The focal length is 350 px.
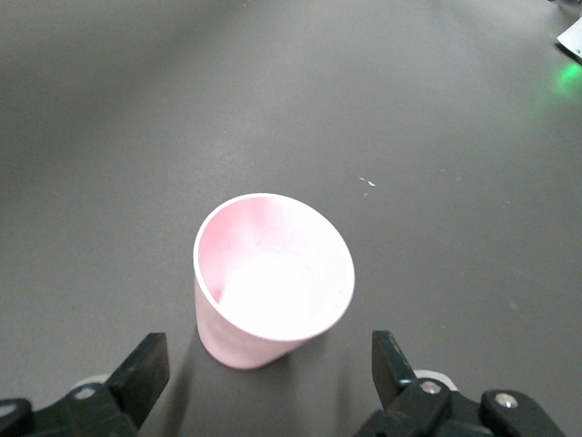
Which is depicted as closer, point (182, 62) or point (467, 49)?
point (182, 62)

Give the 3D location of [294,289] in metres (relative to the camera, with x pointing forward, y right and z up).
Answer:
(0.212, 0.000, -0.041)

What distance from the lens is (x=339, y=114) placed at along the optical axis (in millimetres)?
405

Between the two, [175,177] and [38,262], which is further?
[175,177]

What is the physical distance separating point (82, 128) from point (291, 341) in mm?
245

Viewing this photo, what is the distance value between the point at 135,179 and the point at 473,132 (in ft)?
1.439

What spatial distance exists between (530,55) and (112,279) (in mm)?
1002

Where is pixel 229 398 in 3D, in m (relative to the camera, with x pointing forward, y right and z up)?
(0.195, -0.036, -0.098)

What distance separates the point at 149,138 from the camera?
11.44 inches

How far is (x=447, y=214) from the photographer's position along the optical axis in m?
0.356

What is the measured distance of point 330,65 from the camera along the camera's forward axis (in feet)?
1.544

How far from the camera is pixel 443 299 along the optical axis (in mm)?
286

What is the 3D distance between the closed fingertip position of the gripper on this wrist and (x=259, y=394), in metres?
0.053

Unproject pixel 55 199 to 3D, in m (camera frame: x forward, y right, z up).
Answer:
(0.232, -0.158, 0.015)

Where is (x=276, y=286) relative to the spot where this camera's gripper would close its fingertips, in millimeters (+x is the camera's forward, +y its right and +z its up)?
(55, 0, 23)

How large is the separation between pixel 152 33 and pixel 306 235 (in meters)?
0.330

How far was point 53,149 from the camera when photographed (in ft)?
0.837

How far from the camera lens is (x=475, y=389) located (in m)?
0.246

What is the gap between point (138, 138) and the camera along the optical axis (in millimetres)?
287

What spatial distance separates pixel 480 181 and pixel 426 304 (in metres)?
0.211

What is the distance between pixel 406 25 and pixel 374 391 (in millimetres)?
682

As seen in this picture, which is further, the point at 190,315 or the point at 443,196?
the point at 443,196

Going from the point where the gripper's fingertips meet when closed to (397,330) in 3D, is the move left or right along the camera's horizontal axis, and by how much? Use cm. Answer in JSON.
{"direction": "right", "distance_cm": 8.6}

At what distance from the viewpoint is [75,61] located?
0.318m

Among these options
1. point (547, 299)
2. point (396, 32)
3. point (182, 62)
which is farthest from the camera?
point (396, 32)

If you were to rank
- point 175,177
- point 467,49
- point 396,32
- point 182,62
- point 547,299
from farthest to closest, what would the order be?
point 467,49 > point 396,32 > point 182,62 > point 547,299 > point 175,177

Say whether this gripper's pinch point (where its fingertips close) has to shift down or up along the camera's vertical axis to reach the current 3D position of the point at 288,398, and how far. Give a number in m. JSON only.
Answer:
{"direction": "down", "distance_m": 0.040}
